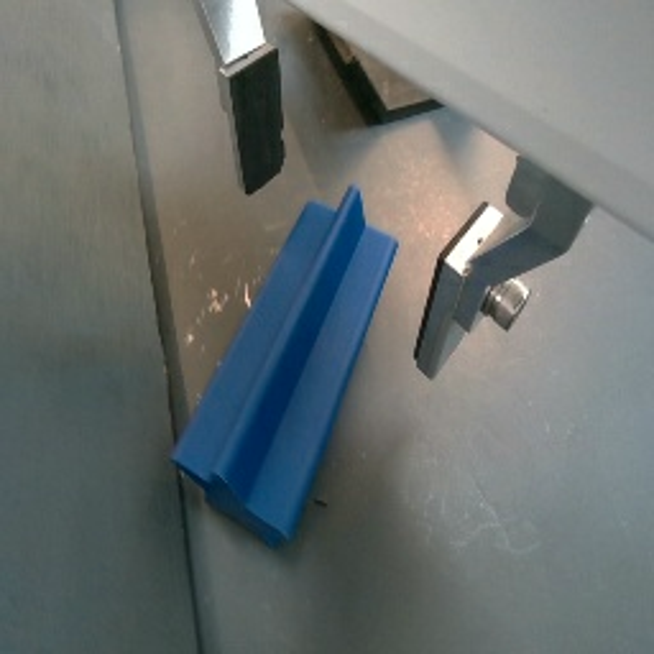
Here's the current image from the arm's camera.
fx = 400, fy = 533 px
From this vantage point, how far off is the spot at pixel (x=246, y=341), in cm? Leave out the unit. 14.3
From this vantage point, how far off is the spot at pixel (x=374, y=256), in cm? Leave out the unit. 16.4
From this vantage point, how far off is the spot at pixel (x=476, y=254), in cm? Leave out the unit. 10.9
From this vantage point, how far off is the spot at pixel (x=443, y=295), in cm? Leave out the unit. 11.9
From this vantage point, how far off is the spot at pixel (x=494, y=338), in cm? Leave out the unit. 18.1
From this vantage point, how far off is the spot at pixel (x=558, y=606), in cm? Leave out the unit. 13.4
